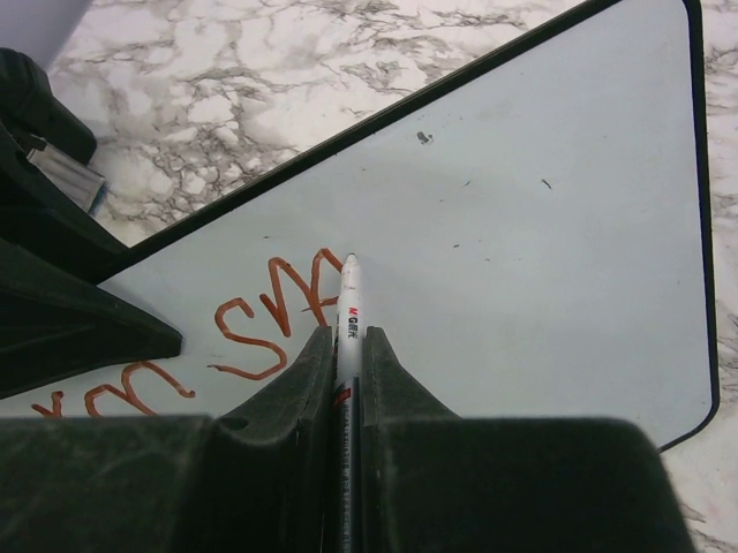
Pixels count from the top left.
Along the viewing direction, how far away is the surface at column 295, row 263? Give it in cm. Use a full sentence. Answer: The distance from the camera to the surface at column 295, row 263 is 19.2 centimetres.
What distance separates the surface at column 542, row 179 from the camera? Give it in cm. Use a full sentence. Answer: Measured from the camera, the surface at column 542, row 179 is 19.6 centimetres away.
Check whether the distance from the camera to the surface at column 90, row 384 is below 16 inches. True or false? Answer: true
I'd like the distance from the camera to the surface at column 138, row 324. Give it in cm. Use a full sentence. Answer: Seen from the camera, the surface at column 138, row 324 lies at a depth of 17.1 centimetres.
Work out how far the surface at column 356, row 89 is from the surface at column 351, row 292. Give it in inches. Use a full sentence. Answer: Measured in 3D, the distance from the surface at column 356, row 89 to the surface at column 351, row 292 is 15.4 inches.
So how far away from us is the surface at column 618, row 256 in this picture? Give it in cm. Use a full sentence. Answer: In camera coordinates, the surface at column 618, row 256 has a depth of 22.4 centimetres.
